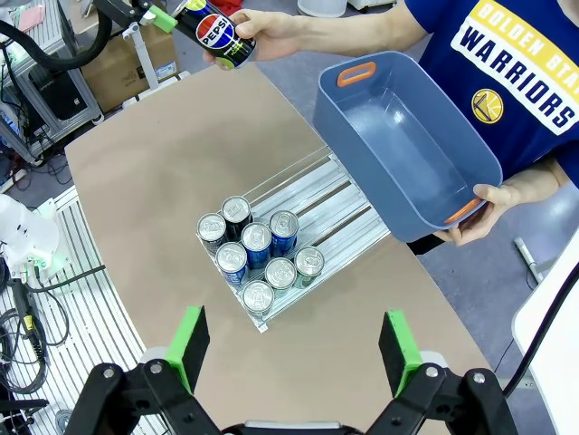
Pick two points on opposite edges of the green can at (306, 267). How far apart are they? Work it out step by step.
Real size ~ 4.3 cm
Opposite edges: (296, 267), (322, 267)
Apparent size = 322 - 296 = 26 px
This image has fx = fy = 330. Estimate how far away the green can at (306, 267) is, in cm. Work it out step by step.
Distance = focal length * real size / apparent size = 330 * 4.3 / 26 = 54.6 cm
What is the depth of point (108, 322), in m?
0.724
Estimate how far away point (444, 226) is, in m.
0.413
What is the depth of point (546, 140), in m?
0.417
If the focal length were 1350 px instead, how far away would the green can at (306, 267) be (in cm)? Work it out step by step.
Distance = focal length * real size / apparent size = 1350 * 4.3 / 26 = 223.3 cm
